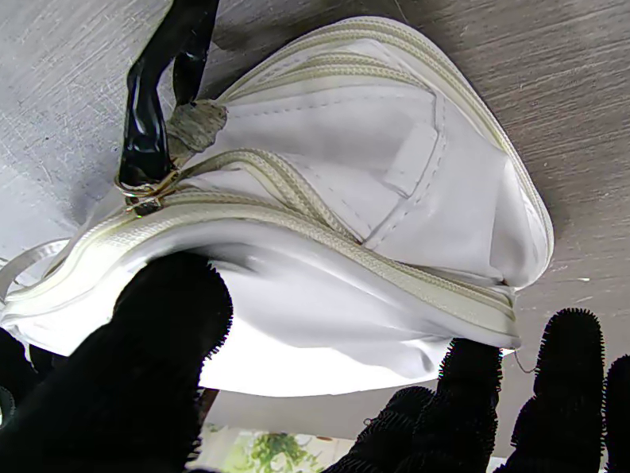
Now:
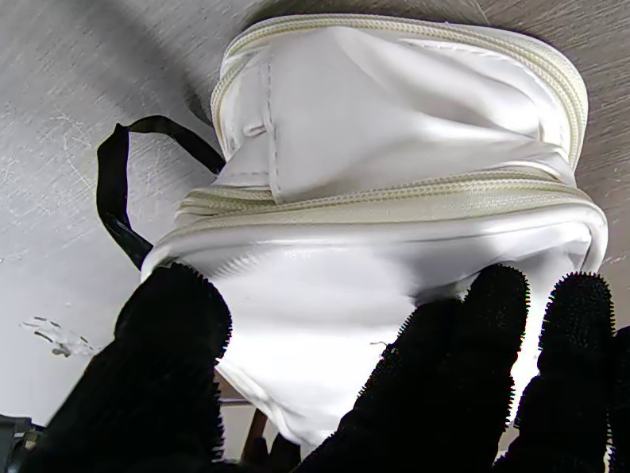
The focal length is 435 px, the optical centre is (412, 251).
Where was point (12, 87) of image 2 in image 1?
out of view
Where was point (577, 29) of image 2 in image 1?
out of view
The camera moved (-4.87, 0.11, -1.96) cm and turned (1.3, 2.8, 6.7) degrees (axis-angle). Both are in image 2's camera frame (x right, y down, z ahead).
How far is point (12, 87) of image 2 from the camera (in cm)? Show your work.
Same point in image 1: out of view, so can't triangulate
Depth ≈ 18.4 cm
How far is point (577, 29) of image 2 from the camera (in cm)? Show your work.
Same point in image 1: out of view, so can't triangulate
Depth ≈ 14.2 cm
